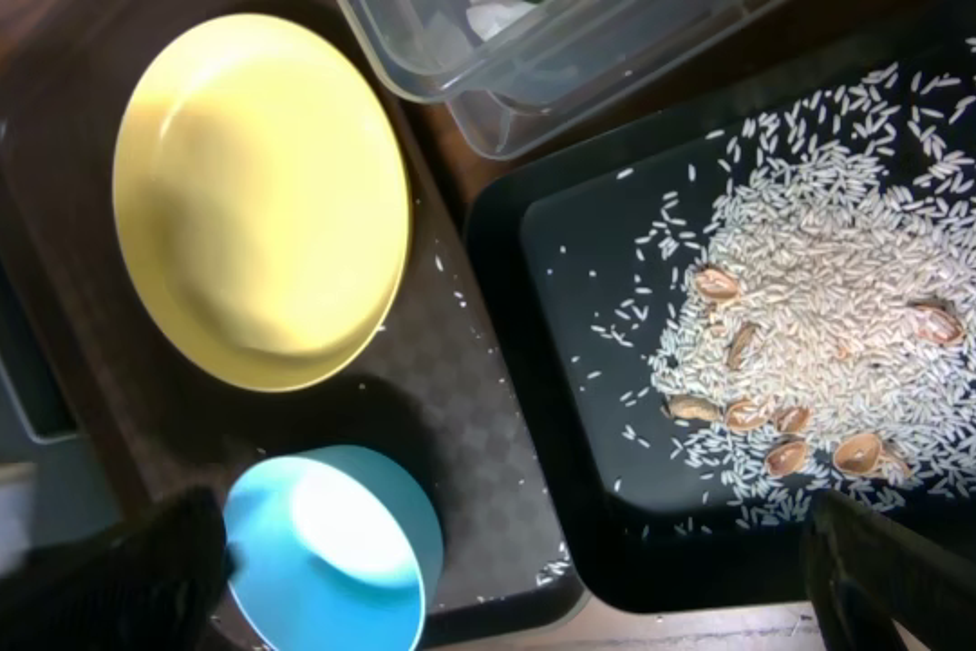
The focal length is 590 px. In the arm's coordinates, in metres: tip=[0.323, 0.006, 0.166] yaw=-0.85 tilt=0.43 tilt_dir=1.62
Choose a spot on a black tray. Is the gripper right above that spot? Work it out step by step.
Black tray: pixel (660, 572)
Going straight down, the gripper lands at: (640, 341)
Gap right in the picture ≈ 0.014 m
Gap up in the picture ≈ -0.103 m
Picture right, in the arm's axes = (cos(yaw), sin(yaw)) = (cos(-0.85), sin(-0.85)) = (0.660, -0.751)
Picture up, in the arm's axes = (-sin(yaw), cos(yaw)) = (0.751, 0.660)
Move = gap right · picture right + gap up · picture up = 0.014 · (0.660, -0.751) + (-0.103) · (0.751, 0.660) = (-0.068, -0.078) m
Goal = tip + move = (0.323, 0.006) + (-0.068, -0.078) = (0.255, -0.072) m
Distance to move = √((-0.068)² + (-0.078)²) = 0.103 m
Lined up (within 0.02 m)? 0.103 ≥ 0.02, so no
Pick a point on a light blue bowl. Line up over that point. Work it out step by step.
Light blue bowl: pixel (331, 518)
Going straight down, the gripper lands at: (640, 341)
Gap right in the picture ≈ -0.159 m
Gap up in the picture ≈ -0.109 m
Picture right, in the arm's axes = (cos(yaw), sin(yaw)) = (cos(-0.85), sin(-0.85)) = (0.660, -0.751)
Picture up, in the arm's axes = (-sin(yaw), cos(yaw)) = (0.751, 0.660)
Move = gap right · picture right + gap up · picture up = -0.159 · (0.660, -0.751) + (-0.109) · (0.751, 0.660) = (-0.187, 0.047) m
Goal = tip + move = (0.323, 0.006) + (-0.187, 0.047) = (0.136, 0.053) m
Distance to move = √((-0.187)² + 0.047²) = 0.193 m
Lined up before moving (within 0.02 m)? 0.193 ≥ 0.02, so no
